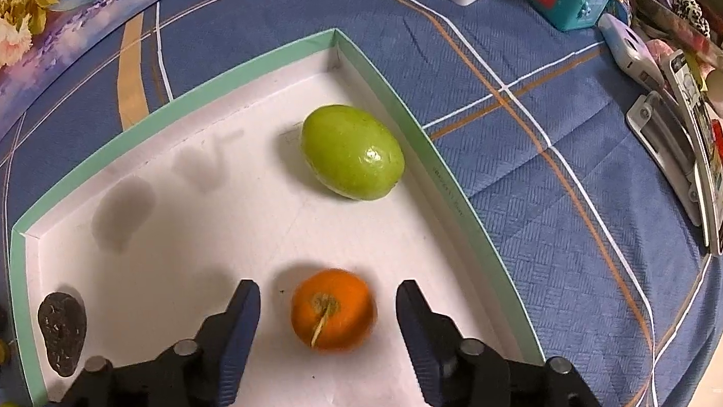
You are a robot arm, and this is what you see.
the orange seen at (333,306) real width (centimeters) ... 3.4
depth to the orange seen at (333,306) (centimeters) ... 11.5
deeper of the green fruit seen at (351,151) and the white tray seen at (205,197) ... white tray
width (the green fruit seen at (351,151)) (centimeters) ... 5.0
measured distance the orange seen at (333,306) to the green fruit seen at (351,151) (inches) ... 2.5
